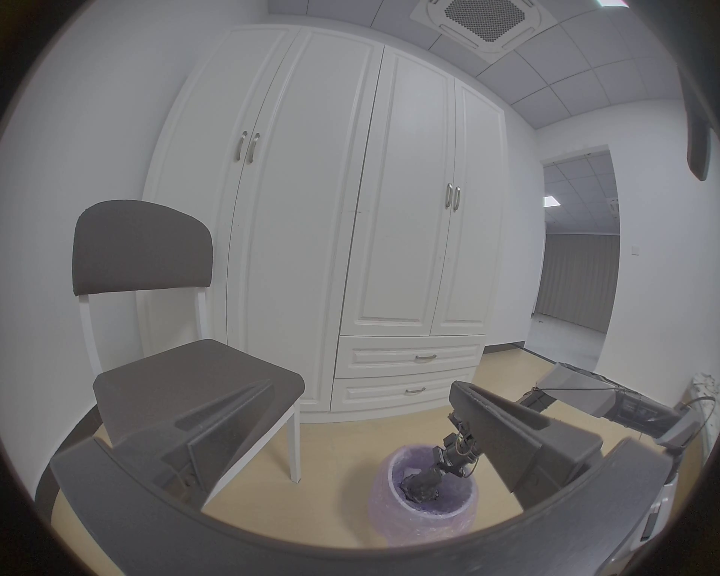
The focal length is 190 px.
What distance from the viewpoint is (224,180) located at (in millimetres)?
500

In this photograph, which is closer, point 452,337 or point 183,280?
point 183,280

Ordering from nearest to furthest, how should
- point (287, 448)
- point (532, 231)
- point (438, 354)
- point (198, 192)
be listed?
point (198, 192) < point (287, 448) < point (438, 354) < point (532, 231)

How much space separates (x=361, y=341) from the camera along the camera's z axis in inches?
28.60

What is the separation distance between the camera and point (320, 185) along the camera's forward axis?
23.23 inches

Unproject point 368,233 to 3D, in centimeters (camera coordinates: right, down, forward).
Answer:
(3.1, -19.7, 66.4)

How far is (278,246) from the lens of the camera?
1.943 feet

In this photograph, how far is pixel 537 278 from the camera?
1861 mm

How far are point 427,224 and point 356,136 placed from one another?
425 mm

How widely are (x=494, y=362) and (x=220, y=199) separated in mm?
2261

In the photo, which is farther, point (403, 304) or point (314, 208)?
point (403, 304)

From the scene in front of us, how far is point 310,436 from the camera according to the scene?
678mm

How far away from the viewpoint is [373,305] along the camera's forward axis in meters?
0.717

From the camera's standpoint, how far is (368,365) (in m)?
0.754

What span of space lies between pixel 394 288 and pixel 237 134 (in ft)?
2.591

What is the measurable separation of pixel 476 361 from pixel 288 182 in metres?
1.203

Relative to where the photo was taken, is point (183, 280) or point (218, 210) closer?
point (183, 280)

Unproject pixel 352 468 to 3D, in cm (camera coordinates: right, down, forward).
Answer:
(-2.4, 64.8, 55.4)

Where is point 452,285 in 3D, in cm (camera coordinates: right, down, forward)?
(40.4, -2.3, 80.3)

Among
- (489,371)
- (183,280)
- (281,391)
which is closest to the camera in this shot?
(281,391)

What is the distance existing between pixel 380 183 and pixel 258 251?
1.568 ft

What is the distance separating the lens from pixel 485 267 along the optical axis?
2.768ft

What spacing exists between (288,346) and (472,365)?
3.067 ft
